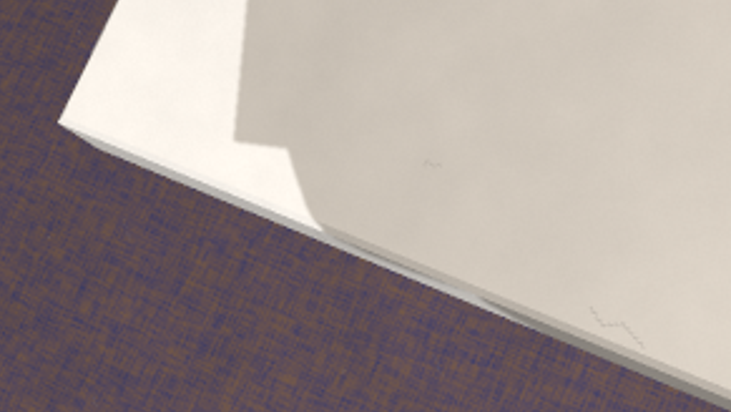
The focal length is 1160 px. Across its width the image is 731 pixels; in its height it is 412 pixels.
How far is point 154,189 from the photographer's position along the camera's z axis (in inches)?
41.34

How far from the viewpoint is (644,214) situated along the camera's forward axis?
0.990 feet

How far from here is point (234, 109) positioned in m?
0.34

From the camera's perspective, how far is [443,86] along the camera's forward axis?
327 mm
